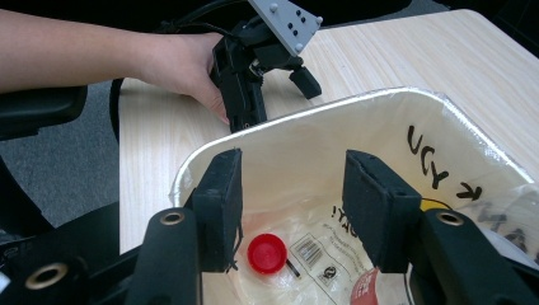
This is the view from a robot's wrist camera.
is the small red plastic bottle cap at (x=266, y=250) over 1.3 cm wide yes
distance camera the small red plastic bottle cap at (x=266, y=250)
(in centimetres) about 23.3 cm
